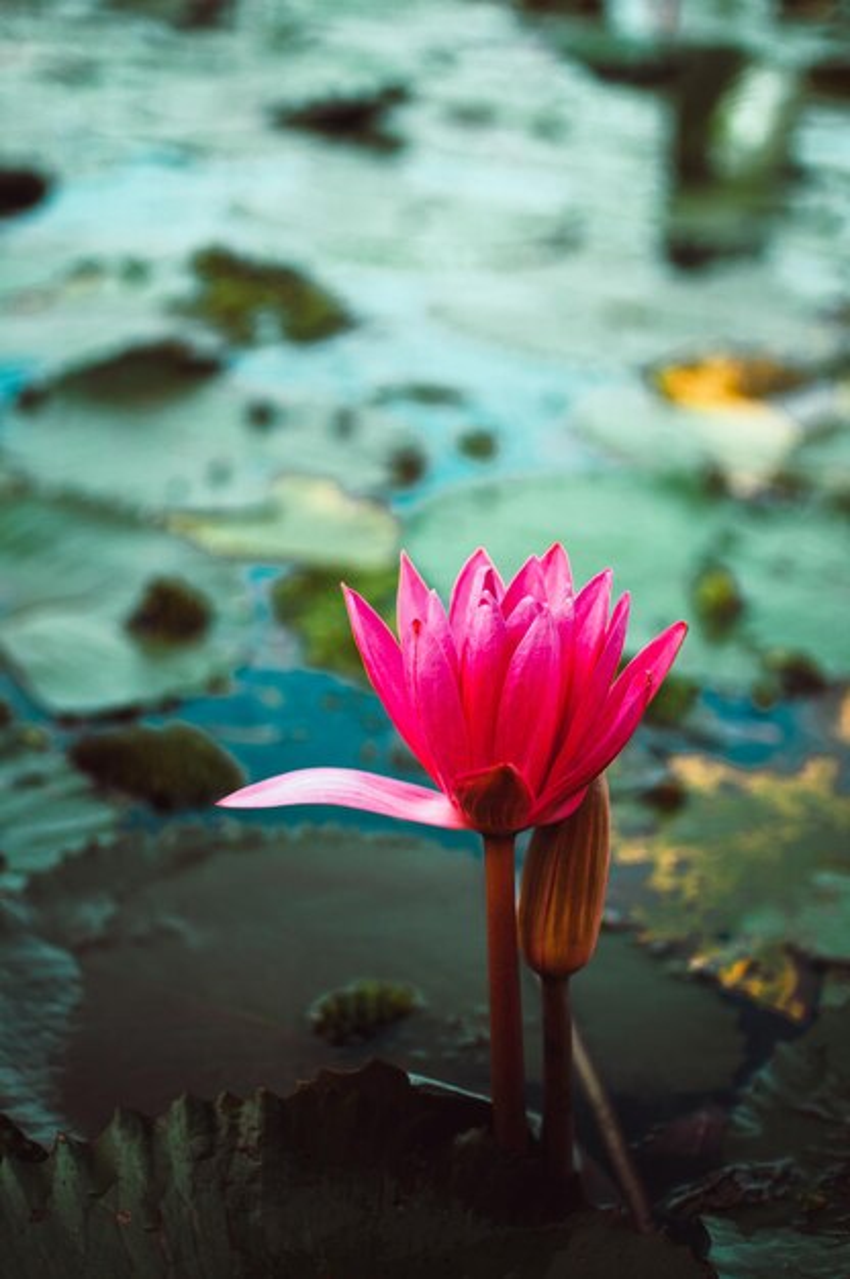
(1) How far from the camera would you say the aquatic plant near <493, 732> is? A rough figure will do.
Solution: about 24 in
(2) At what distance from the camera does the green lily pad near <687, 434> appear? A rough figure will do.
Solution: about 54 in
(3) What distance is the flower bud near <567, 887> from the camera at? A rough figure will do.
Solution: about 25 in
